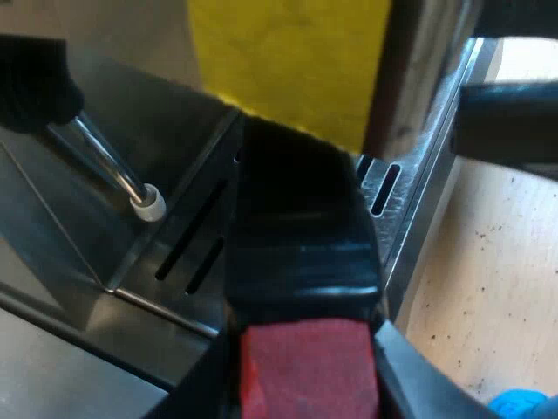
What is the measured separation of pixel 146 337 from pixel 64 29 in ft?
0.572

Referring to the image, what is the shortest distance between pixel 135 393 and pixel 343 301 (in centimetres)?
16.8

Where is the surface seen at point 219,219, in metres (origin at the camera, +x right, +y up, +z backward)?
(-0.033, 0.002, -0.263)

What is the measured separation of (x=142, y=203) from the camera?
8.89 inches

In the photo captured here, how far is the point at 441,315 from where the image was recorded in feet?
0.994

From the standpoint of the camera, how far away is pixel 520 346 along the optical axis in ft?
0.970

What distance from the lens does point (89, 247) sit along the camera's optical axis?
0.223 metres

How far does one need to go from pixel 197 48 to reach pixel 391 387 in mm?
59

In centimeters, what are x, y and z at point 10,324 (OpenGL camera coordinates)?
(-12.3, -4.5, -23.8)

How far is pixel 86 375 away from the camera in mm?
228

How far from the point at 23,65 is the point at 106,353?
0.453ft

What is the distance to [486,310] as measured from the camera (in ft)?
1.004

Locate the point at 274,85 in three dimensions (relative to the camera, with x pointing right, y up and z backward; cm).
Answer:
(-0.2, 2.0, -7.6)

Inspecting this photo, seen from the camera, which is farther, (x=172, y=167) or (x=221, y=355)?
(x=172, y=167)

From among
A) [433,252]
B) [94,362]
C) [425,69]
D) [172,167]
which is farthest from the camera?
[433,252]

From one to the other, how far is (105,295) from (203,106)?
4.11 inches

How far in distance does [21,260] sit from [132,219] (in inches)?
2.26

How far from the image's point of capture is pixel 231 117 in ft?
0.976

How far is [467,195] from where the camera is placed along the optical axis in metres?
0.349

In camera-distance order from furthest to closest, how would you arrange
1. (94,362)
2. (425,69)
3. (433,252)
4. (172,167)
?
(433,252), (172,167), (94,362), (425,69)

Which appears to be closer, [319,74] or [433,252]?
[319,74]

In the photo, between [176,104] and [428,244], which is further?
[428,244]

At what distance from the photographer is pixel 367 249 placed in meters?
0.090
